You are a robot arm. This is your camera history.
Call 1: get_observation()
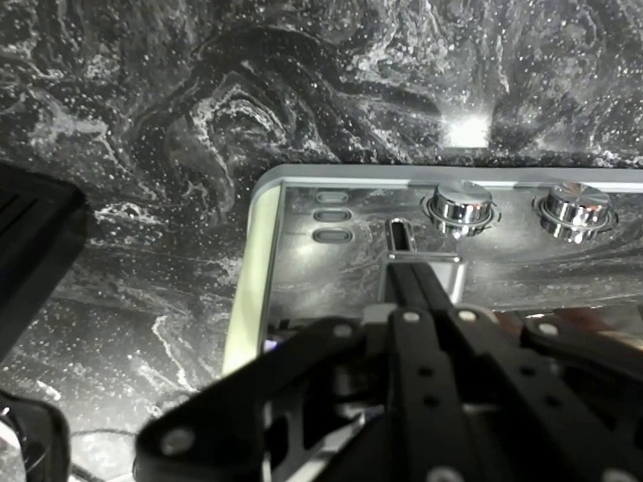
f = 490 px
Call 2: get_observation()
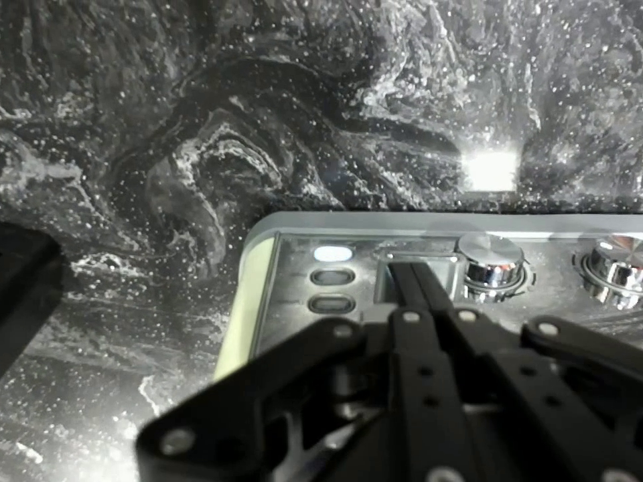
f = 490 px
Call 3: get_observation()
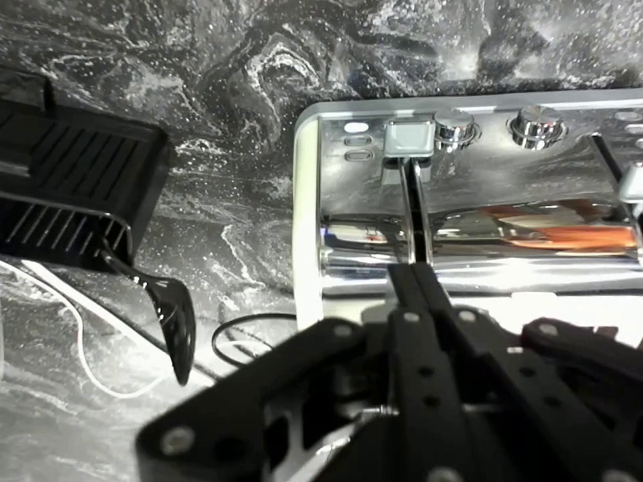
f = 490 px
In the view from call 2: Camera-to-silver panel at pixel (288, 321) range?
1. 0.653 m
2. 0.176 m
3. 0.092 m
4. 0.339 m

2

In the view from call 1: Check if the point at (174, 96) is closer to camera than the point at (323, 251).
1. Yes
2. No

2

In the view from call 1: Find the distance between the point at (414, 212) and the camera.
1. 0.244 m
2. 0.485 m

1

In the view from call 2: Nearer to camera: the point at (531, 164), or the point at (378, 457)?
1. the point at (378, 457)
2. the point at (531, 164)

1

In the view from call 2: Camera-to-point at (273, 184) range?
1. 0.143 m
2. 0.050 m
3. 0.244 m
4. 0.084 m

3

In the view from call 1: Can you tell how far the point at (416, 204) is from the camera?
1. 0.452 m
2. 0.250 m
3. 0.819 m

2

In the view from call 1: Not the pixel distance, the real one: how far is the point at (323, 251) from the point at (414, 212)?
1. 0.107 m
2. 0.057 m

2

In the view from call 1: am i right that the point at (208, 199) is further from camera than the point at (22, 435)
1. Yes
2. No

1

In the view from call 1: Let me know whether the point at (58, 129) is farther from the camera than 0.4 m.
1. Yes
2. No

2

